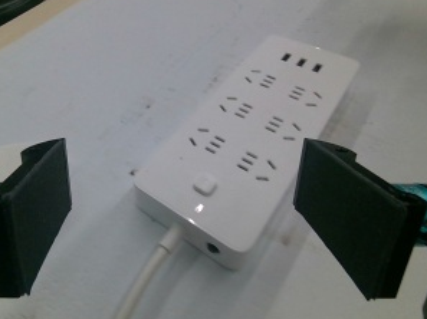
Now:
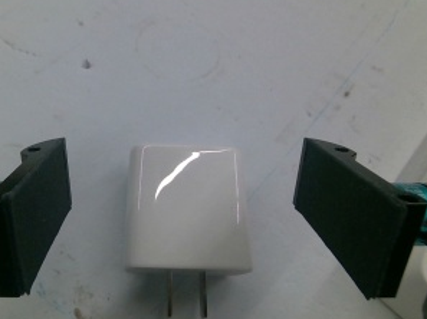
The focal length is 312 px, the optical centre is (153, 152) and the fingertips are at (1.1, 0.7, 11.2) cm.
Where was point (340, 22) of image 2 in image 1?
[153, 66]
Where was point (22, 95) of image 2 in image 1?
out of view
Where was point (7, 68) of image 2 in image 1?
out of view
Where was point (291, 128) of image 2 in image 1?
[108, 131]
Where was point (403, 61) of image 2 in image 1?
[190, 82]
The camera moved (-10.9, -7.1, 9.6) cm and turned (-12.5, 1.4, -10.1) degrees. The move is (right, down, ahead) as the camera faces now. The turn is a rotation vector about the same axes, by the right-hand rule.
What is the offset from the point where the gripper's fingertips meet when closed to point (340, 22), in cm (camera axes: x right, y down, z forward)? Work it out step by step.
Match in image 1: (153, 66)
Lens distortion: small
Corrected for the turn = (153, 66) rotated by (12.5, -1.4, 10.1) degrees = (168, -12)
Parallax in x = 168 - 340 = -172 px
Pixels from centre = 168 - 153 = 15 px
Depth = (focal length · move right - pixels from centre · move ahead) / parallax = (312 · (-10.9) - 15 · 9.6) / (-172) = (-3400.8 - 144) / (-172) = -3544.8 / (-172) = 20.6 cm
Right of the camera = (x - centre x) · depth / focal length = (340 - 153) · 20.6 / 312 = 12.3 cm
Down from the camera = (y - centre y) · depth / focal length = (22 - 152) · 20.6 / 312 = -8.6 cm
From the fingertips = (right, down, depth) - fingertips = (12.3, -8.6, 20.6) - (1.1, 0.7, 11.2) = (11.2, -9.3, 9.4) cm
Is that point where the fingertips would close? no
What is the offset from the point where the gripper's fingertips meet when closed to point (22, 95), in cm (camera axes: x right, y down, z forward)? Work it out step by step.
Match in image 1: out of view, so can't triangulate
Depth ≈ 16.3 cm
Right of the camera = (x - centre x) · depth / focal length = (22 - 153) · 16.3 / 312 = -6.8 cm
Down from the camera = (y - centre y) · depth / focal length = (95 - 152) · 16.3 / 312 = -3.0 cm
From the fingertips = (right, down, depth) - fingertips = (-6.8, -3.0, 16.3) - (1.1, 0.7, 11.2) = (-7.9, -3.7, 5.1) cm
Is that point where the fingertips would close? no
